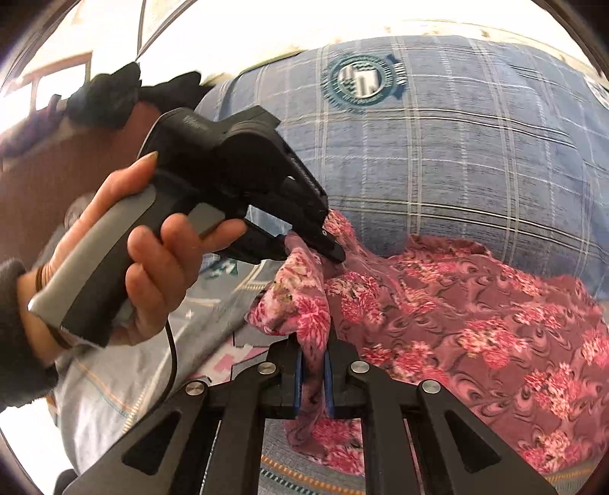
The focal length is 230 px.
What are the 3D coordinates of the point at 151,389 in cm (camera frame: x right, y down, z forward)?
(-14.2, 12.6, 15.3)

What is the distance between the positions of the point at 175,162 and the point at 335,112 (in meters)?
0.307

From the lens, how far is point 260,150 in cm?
9.6

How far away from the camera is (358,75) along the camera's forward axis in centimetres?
29.1

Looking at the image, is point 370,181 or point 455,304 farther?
point 370,181

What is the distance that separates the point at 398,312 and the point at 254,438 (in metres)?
0.164

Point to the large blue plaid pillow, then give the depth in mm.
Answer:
[457,152], 245 mm

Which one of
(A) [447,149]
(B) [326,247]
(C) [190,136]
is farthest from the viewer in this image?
(A) [447,149]

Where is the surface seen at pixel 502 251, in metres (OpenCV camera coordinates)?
(0.270, -0.002, 0.234)

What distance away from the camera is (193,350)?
0.193m

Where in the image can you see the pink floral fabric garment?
(457,324)

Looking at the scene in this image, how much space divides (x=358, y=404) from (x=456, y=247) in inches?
10.95

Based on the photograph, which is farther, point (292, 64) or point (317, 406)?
point (292, 64)

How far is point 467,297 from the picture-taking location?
196mm

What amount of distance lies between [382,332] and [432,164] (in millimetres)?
234

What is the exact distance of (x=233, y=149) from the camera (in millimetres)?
93

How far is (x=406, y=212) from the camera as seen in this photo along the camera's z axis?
0.297 metres

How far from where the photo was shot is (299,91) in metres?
0.345

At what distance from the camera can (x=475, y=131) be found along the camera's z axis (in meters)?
0.224
